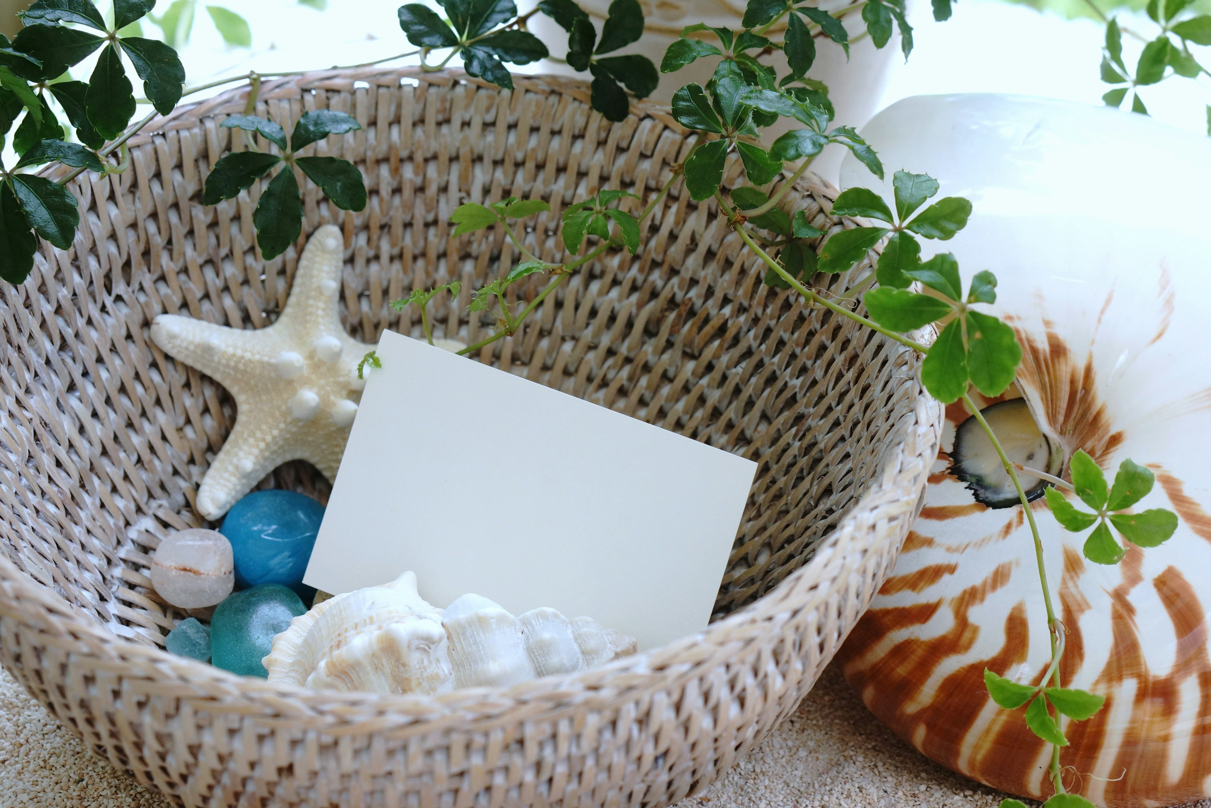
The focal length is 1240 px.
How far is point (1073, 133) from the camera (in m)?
0.300
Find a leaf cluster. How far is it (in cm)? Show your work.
Pixel: (285, 182)
Edge pixels: (205, 204), (360, 127)
Apparent size = sqrt((360 - 205)**2 + (204 - 127)**2) = 173 px
Physical size ~ 4.0 cm
Depth = focal length * physical size / apparent size = 1240 * 4.0 / 173 = 28.7 cm
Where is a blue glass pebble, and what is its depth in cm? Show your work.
Pixel: (272, 538)
Edge pixels: (272, 583), (274, 490)
Apparent size = sqrt((274 - 272)**2 + (583 - 490)**2) = 93 px
Physical size ~ 2.2 cm
Depth = focal length * physical size / apparent size = 1240 * 2.2 / 93 = 29.3 cm
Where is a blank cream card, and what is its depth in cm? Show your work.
Pixel: (528, 499)
Edge pixels: (343, 459), (732, 543)
Apparent size = sqrt((732 - 343)**2 + (543 - 459)**2) = 398 px
Physical size ~ 9.0 cm
Depth = focal length * physical size / apparent size = 1240 * 9.0 / 398 = 28.0 cm
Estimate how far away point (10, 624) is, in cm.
20.2
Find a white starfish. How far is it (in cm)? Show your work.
Pixel: (277, 379)
Edge pixels: (217, 517), (333, 227)
Apparent size = sqrt((333 - 217)**2 + (517 - 227)**2) = 312 px
Physical size ~ 7.9 cm
Depth = focal length * physical size / apparent size = 1240 * 7.9 / 312 = 31.4 cm
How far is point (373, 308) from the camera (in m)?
0.335
